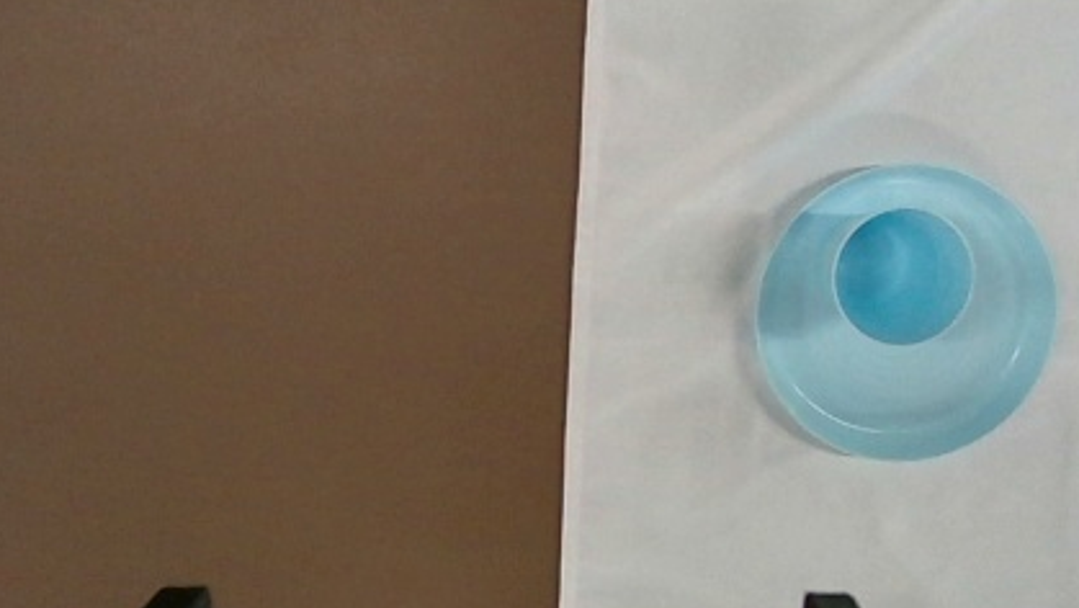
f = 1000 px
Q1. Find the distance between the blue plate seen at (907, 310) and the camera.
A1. around 59.9 cm

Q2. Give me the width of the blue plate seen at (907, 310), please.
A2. around 18.5 cm

